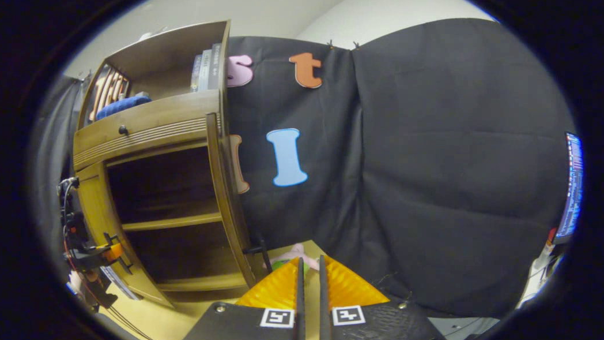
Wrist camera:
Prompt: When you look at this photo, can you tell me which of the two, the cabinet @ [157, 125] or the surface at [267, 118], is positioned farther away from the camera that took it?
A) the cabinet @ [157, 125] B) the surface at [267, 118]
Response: B

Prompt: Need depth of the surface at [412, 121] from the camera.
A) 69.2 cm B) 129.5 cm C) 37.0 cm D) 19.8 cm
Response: A

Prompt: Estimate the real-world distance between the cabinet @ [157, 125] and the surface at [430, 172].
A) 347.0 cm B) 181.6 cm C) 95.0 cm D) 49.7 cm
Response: C

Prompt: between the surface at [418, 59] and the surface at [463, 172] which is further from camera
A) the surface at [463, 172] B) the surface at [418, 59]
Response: B

